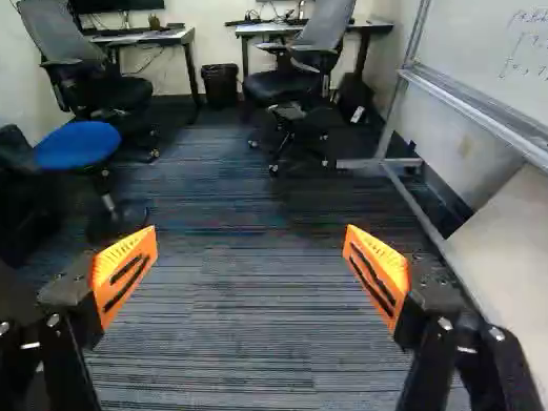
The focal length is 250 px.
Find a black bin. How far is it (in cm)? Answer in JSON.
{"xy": [220, 78], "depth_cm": 246.5}
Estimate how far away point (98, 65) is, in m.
1.759
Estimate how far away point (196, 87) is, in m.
2.607
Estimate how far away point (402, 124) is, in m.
1.824
